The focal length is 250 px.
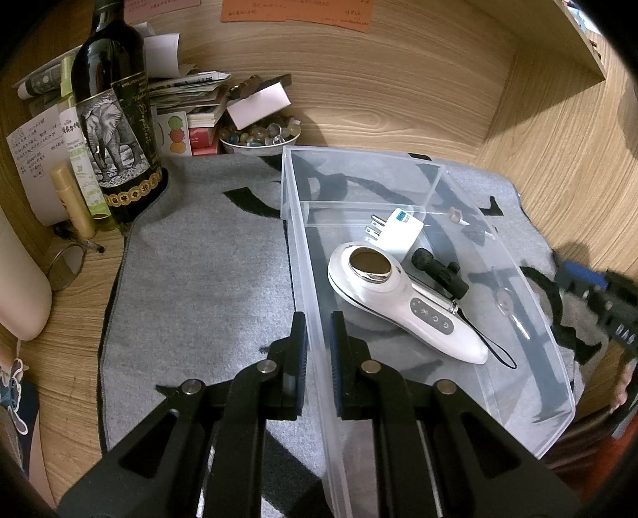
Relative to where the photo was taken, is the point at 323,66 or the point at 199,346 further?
the point at 323,66

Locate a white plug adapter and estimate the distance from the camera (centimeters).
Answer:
(395, 231), 19.8 centimeters

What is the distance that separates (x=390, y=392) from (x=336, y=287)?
0.348ft

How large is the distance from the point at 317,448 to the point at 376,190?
218 millimetres

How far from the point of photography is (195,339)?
0.150m

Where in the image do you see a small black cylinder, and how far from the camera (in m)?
(439, 273), 0.192 m

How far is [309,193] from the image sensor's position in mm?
212

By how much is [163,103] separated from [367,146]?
331mm

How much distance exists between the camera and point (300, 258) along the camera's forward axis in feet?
0.388

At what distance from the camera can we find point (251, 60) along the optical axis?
0.248 meters

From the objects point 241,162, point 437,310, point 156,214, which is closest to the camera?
point 437,310

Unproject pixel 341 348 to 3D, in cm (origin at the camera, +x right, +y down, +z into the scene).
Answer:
(0.9, 3.5, 8.9)

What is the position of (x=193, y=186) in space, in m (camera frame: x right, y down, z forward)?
(-0.137, -0.078, 0.236)

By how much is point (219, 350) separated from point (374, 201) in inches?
7.48

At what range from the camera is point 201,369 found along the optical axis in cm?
13.7

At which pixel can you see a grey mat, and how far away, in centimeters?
[207, 271], 18.7 centimeters

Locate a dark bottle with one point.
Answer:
[116,120]

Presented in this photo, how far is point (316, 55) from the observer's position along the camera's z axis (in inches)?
10.24

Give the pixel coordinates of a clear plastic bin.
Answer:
(303, 255)

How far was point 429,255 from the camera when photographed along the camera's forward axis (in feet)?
0.660

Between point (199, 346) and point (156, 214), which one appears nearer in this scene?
point (199, 346)

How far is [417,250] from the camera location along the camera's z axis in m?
0.208
